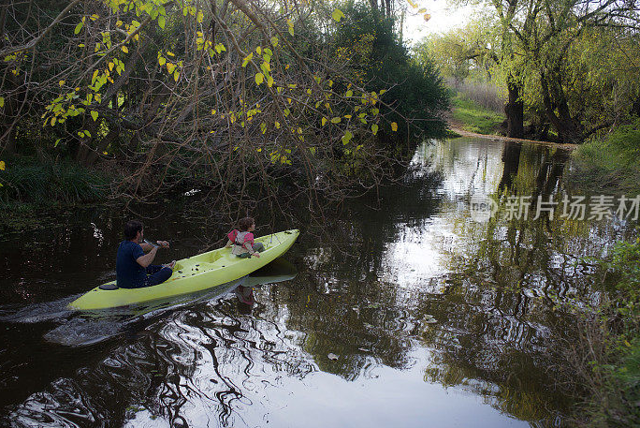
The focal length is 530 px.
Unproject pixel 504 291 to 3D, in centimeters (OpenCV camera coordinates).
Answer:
(242, 102, 707)

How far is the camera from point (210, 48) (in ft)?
11.4

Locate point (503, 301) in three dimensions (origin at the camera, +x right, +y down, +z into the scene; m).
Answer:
(2.30, 1.09, 6.75)

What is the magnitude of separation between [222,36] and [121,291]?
3.69 metres

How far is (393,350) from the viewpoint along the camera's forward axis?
17.9 feet

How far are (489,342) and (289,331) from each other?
211 cm

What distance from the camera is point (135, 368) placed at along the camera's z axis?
4843 millimetres

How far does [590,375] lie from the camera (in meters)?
4.55

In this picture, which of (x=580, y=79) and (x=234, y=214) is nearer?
(x=234, y=214)

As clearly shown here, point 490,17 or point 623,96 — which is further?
point 490,17

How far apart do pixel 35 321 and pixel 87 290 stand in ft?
3.39

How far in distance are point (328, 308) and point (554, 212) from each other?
775 centimetres

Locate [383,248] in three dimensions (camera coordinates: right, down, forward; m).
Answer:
(1.08, 0.59, 9.20)

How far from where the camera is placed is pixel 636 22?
717 inches

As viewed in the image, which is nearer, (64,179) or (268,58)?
(268,58)

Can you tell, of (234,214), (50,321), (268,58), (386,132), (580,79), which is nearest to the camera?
(268,58)

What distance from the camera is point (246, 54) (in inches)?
129

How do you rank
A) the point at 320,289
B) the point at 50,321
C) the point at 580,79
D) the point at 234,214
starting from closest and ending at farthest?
1. the point at 50,321
2. the point at 320,289
3. the point at 234,214
4. the point at 580,79

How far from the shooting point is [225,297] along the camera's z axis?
685cm

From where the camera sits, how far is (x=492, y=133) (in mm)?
33295

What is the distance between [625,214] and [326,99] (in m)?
10.3

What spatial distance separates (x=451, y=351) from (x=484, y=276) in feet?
8.23

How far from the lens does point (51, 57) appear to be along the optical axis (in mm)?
9148
